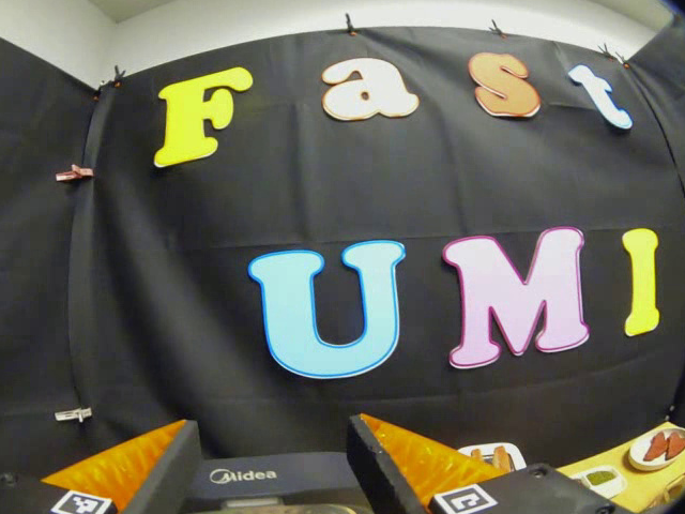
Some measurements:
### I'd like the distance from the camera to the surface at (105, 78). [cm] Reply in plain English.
The distance between the lens and the surface at (105, 78) is 88.5 centimeters.

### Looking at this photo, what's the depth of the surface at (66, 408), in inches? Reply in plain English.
Looking through the camera, the surface at (66, 408) is about 21.3 inches away.

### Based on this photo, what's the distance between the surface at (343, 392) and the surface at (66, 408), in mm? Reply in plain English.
A string stretched from the surface at (343, 392) to the surface at (66, 408) would measure 663 millimeters.

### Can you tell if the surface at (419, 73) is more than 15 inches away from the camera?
yes

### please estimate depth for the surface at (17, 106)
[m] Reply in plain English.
In this image, the depth of the surface at (17, 106) is roughly 0.501 meters.

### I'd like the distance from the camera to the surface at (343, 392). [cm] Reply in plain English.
The camera sees the surface at (343, 392) at a depth of 64.3 centimeters.

